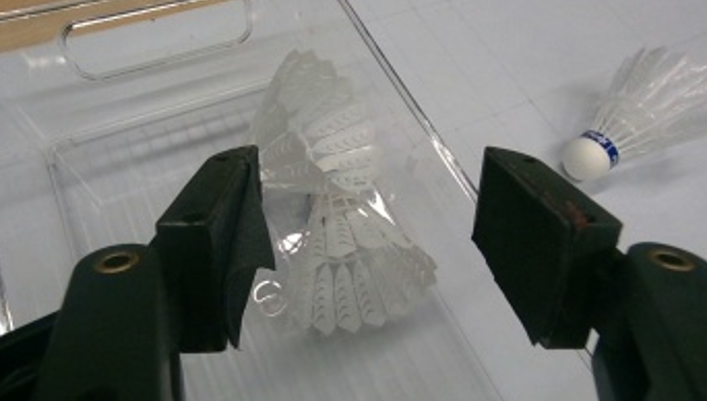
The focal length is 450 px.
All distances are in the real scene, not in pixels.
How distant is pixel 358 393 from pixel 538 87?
228mm

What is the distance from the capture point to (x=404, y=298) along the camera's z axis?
8.19 inches

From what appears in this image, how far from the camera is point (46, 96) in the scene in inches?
9.84

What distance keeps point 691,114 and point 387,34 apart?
0.608 ft

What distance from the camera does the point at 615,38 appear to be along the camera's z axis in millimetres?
337

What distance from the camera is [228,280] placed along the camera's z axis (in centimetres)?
8.6

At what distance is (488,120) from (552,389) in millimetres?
157

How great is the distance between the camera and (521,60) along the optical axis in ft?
1.025

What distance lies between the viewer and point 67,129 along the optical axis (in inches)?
9.51

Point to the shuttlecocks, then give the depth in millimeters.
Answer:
[371,236], 170 millimeters

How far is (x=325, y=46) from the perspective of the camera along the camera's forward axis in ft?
0.970

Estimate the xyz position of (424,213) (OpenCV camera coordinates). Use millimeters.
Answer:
(39, 7, 246)

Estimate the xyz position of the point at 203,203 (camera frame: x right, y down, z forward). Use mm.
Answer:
(-28, 1, 84)

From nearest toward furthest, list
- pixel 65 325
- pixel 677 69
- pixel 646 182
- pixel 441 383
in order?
pixel 65 325 < pixel 441 383 < pixel 677 69 < pixel 646 182

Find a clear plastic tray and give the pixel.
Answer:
(3, 170)

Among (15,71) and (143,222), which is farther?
(15,71)

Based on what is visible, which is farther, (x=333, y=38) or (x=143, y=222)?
(x=333, y=38)

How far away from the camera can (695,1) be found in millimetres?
372

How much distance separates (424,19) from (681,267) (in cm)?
28.3
